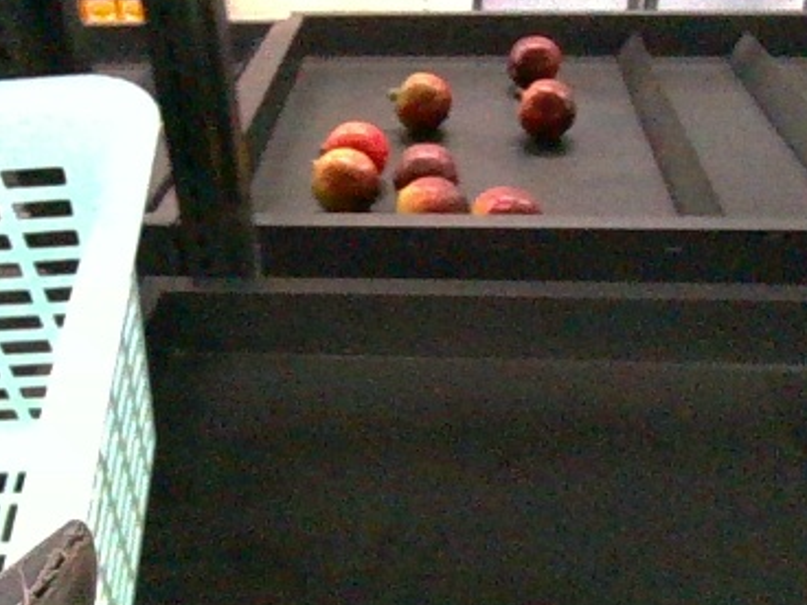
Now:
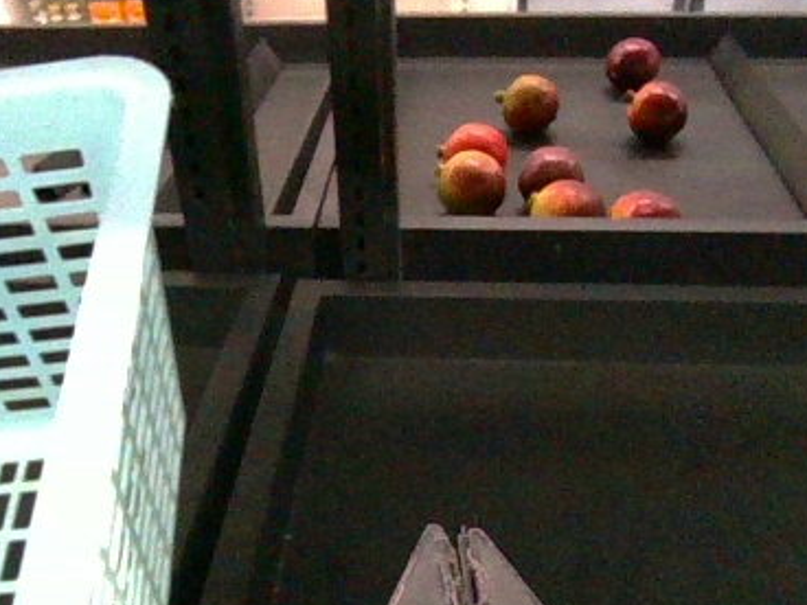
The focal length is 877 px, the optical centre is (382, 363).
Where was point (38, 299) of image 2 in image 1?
[11, 312]
